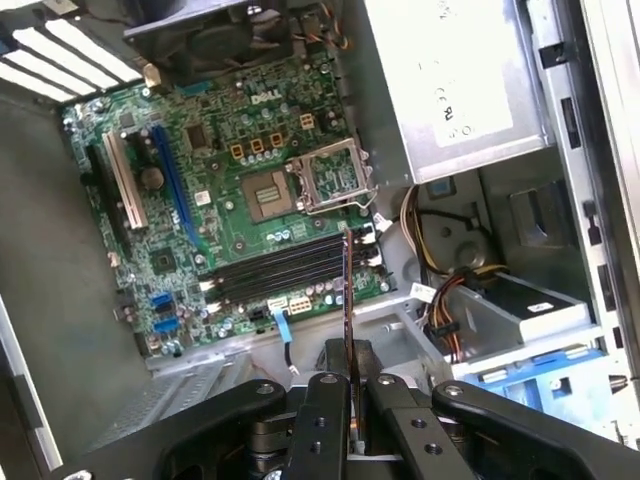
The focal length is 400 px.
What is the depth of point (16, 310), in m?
0.249
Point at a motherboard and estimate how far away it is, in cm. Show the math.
Location: (227, 182)
Edge pixels: (102, 235), (366, 163)
Size in pixels = sqrt((366 - 102)**2 + (235 - 163)**2) = 274 px
True size ~ 24.9 cm
Distance from the camera = focal length * true size / size in pixels = 400 * 24.9 / 274 = 36.4 cm
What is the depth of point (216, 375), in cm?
33.9
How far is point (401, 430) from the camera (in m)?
0.088
